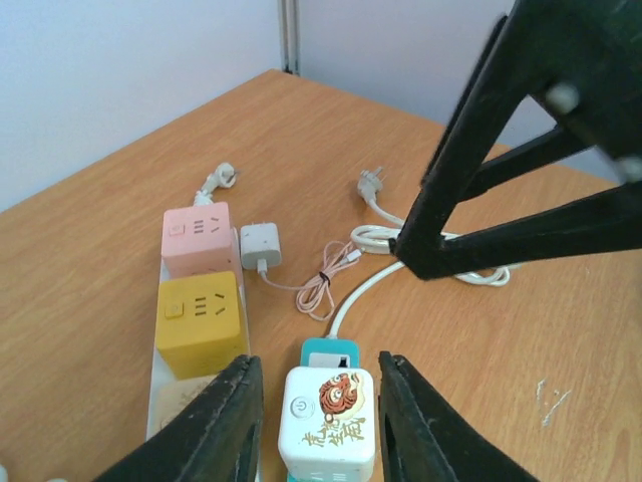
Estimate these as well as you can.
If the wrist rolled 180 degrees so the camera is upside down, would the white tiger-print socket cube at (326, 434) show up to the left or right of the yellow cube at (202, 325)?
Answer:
left
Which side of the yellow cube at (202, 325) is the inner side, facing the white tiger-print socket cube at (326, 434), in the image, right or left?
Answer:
right
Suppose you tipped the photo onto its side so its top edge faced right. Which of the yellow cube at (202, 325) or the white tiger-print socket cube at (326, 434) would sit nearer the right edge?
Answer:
the yellow cube
